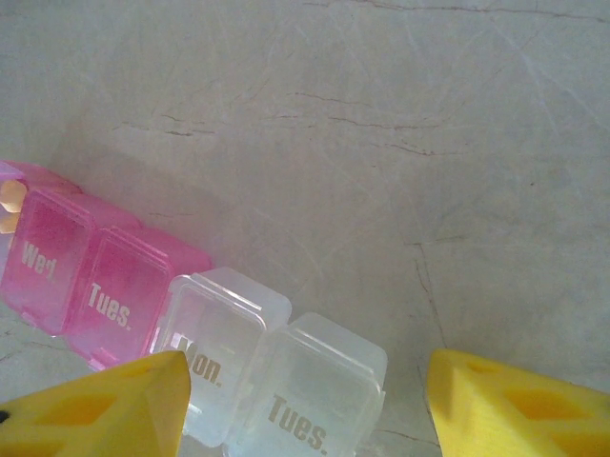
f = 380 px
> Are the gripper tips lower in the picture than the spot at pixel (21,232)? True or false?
true
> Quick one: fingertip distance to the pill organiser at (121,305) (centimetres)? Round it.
roughly 5 cm
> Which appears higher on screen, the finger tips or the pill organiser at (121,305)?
the pill organiser at (121,305)
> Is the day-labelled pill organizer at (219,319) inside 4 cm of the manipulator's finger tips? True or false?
true
